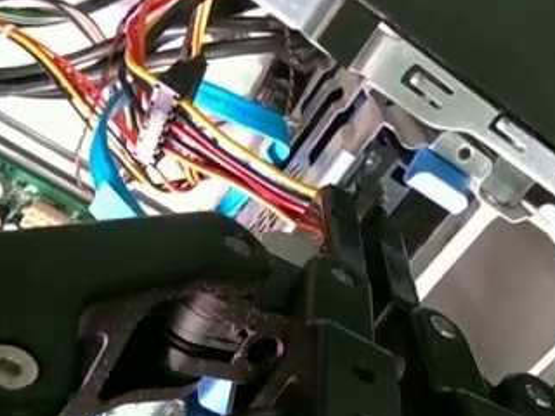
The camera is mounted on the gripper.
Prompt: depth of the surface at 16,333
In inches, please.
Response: 3 inches.

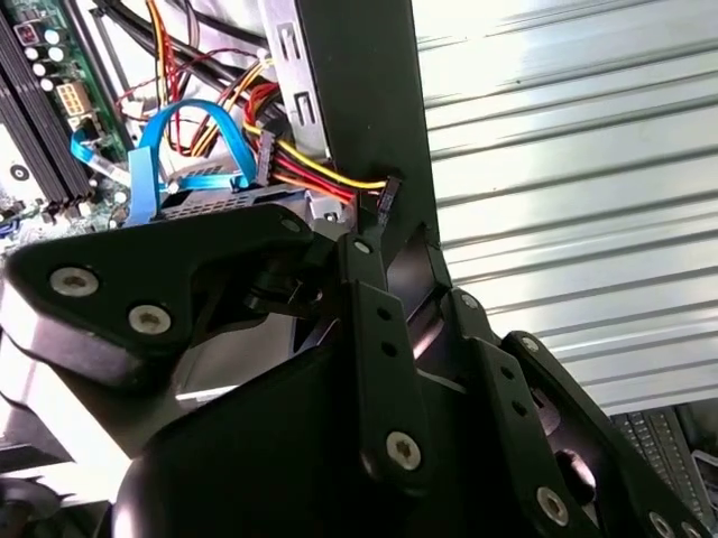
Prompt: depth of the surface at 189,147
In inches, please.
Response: 11 inches.

